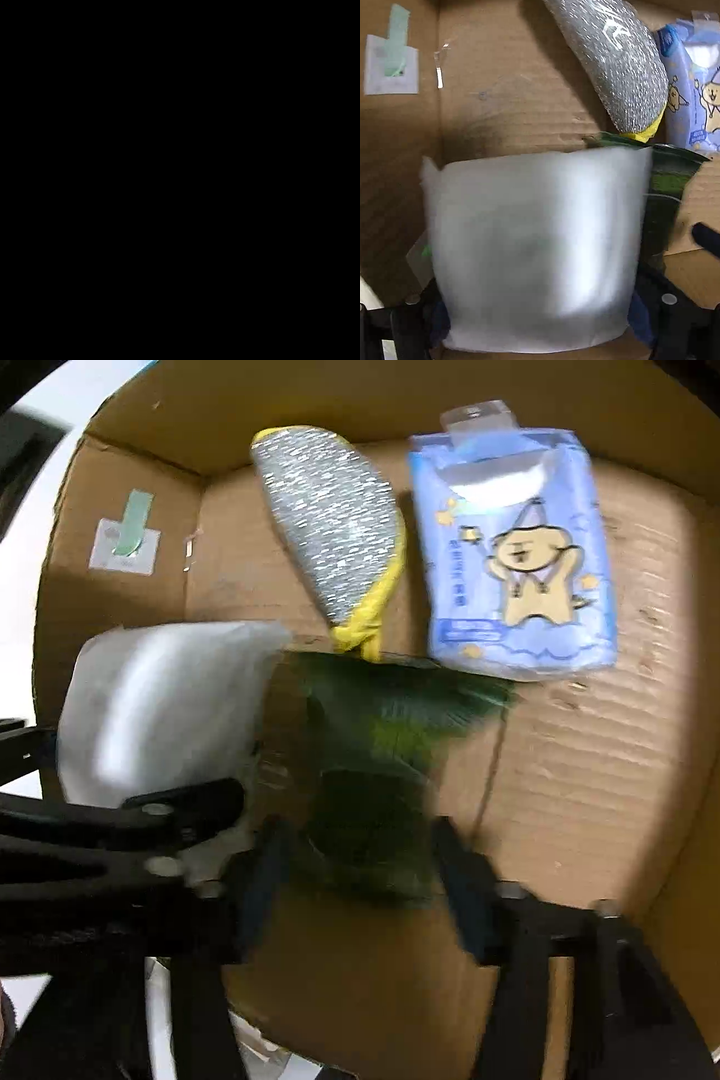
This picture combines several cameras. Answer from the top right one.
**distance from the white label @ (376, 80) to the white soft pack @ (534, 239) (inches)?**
4.1 in.

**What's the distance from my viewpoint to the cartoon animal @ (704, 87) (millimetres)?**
99 mm.

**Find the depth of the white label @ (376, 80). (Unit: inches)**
2.9 in.

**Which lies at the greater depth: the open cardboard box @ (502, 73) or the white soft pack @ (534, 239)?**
The open cardboard box.

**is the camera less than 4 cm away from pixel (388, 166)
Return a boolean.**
False

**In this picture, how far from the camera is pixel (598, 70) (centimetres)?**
10.0 cm.

